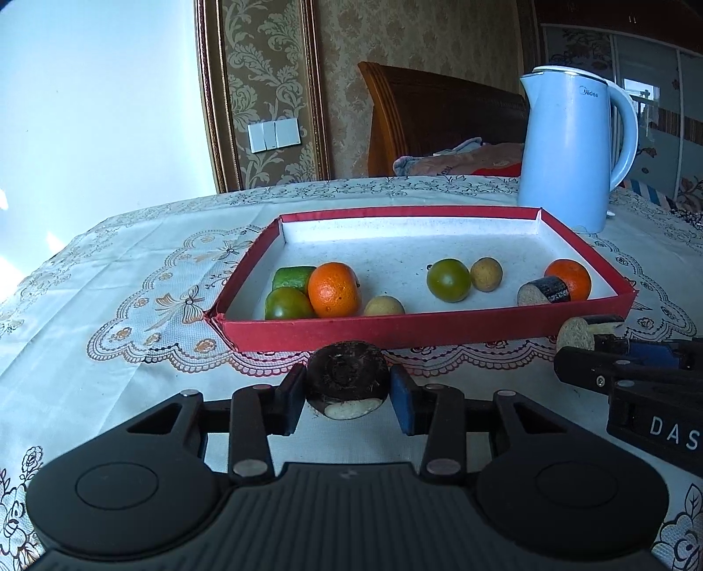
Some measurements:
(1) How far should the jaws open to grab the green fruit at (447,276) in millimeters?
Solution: About 35 millimeters across.
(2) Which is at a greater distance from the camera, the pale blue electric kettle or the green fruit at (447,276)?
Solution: The pale blue electric kettle is deeper.
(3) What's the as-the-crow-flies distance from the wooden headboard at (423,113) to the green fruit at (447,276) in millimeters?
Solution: Somewhere around 1284 millimeters.
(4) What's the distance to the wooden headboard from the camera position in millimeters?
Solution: I'd say 1245 millimeters.
